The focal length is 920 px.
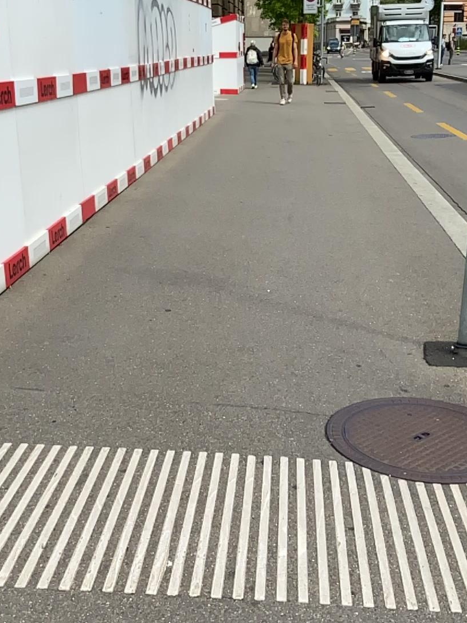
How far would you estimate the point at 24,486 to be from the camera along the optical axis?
3.10 metres

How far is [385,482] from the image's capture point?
127 inches

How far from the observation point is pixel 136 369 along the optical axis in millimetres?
4160

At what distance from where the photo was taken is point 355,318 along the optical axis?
191 inches

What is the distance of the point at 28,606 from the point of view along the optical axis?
2456 millimetres

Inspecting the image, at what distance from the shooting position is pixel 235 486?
3145 mm

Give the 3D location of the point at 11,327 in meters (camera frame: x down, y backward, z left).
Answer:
(0.08, -4.68, 1.12)

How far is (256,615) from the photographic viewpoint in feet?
8.01

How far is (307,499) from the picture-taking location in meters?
3.07

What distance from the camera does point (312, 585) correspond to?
2.58m
